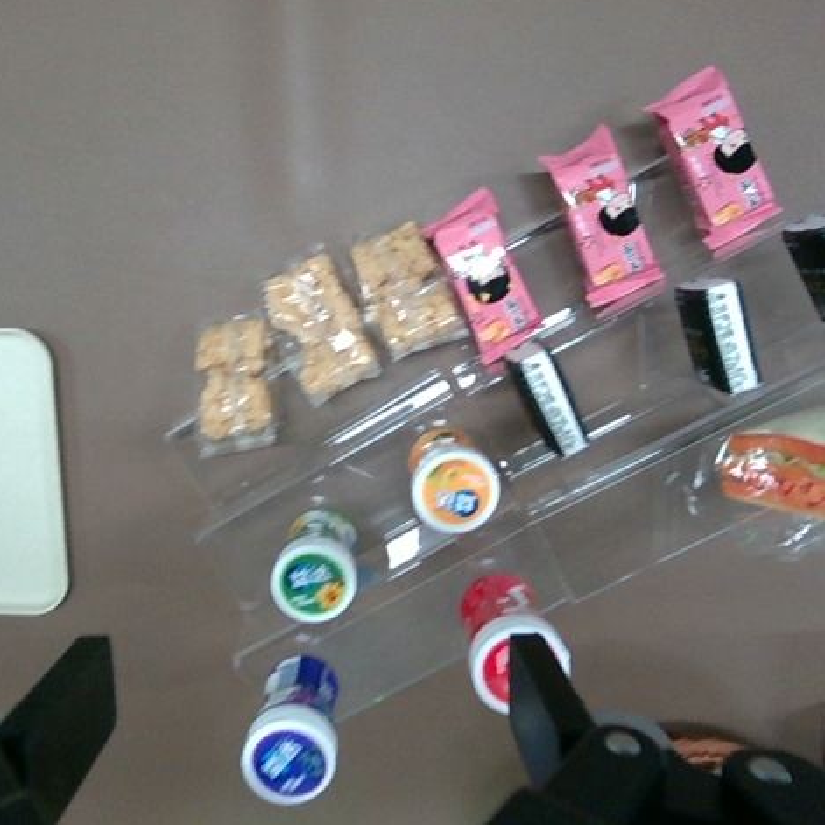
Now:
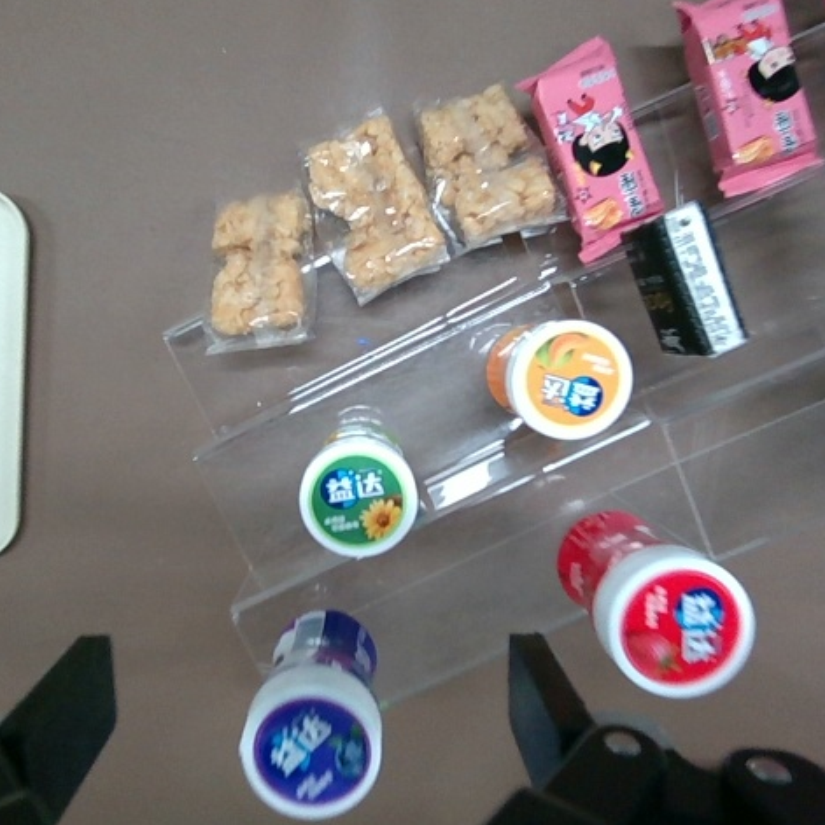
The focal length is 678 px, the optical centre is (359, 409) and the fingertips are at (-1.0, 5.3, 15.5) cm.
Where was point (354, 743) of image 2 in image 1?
[316, 756]
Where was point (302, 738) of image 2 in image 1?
[281, 755]
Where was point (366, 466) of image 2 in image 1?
[317, 561]
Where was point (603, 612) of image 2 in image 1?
[472, 659]
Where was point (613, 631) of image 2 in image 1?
[477, 673]
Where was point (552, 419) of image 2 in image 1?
[444, 520]
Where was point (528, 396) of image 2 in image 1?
[425, 506]
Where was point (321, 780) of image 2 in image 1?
[296, 780]
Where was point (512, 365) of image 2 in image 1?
[413, 483]
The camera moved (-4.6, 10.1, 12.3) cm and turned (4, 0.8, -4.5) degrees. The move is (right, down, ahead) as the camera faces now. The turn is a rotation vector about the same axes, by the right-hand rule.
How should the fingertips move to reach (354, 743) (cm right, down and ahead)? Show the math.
In image 1: (316, 756)
Lens distortion: small
Corrected for the turn = (316, 756) rotated by (-4, -0.8, 4.5) degrees = (274, 813)
Shift in x = 274 - 354 = -80 px
Pixels from centre = 274 - 359 = -85 px
Depth = (focal length * move right - pixels from centre * move ahead) / shift = (678 * (-4.6) - (-85) * 12.3) / (-80) = (-3118.8 - (-1045.5)) / (-80) = -2073.3 / (-80) = 25.9 cm
Right of the camera = (x - centre x) * depth / focal length = (354 - 359) * 25.9 / 678 = -0.2 cm
Down from the camera = (y - centre y) * depth / focal length = (743 - 409) * 25.9 / 678 = 12.8 cm
Offset = (right, down, depth) - fingertips = (-0.2, 12.8, 25.9) - (-1.0, 5.3, 15.5) = (0.8, 7.5, 10.4) cm
Between the fingers? no
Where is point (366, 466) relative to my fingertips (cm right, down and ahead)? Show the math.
In image 1: (317, 561)
Lens distortion: small
Corrected for the turn = (317, 561) rotated by (-4, -0.8, 4.5) degrees = (293, 607)
Shift in y = 607 - 466 = 141 px
Pixels from centre = 607 - 409 = 198 px
Depth = (focal length * move down - pixels from centre * move ahead) / shift = (678 * 10.1 - 198 * 12.3) / 141 = (6847.8 - 2435.4) / 141 = 4412.4 / 141 = 31.3 cm
Right of the camera = (x - centre x) * depth / focal length = (366 - 359) * 31.3 / 678 = 0.3 cm
Down from the camera = (y - centre y) * depth / focal length = (466 - 409) * 31.3 / 678 = 2.6 cm
Offset = (right, down, depth) - fingertips = (0.3, 2.6, 31.3) - (-1.0, 5.3, 15.5) = (1.3, -2.7, 15.8) cm
Between the fingers? no
